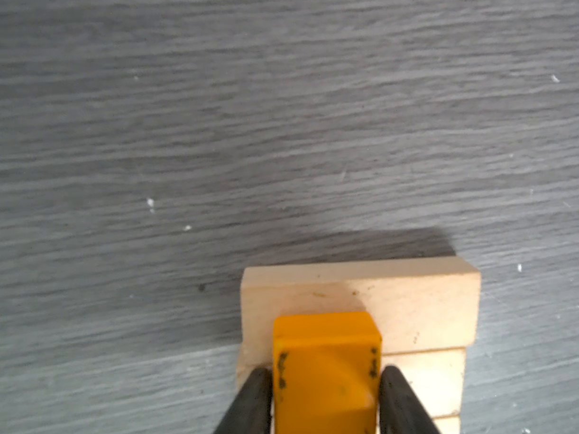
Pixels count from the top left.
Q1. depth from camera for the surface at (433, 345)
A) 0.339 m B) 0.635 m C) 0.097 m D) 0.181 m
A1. C

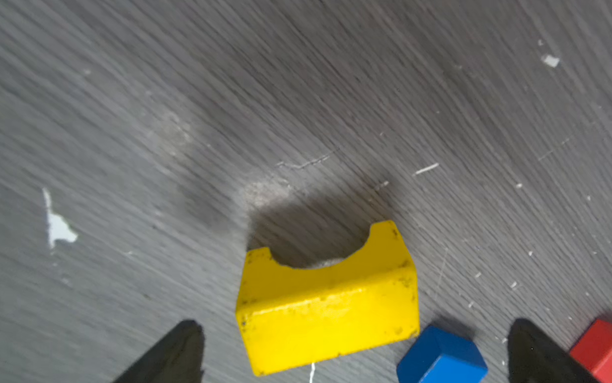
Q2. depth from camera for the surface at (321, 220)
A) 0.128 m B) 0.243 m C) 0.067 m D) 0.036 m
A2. A

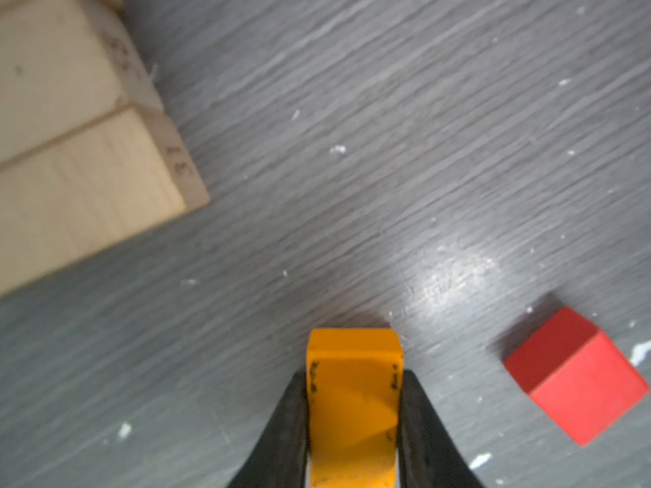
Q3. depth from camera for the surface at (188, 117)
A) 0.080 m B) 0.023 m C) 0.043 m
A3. A

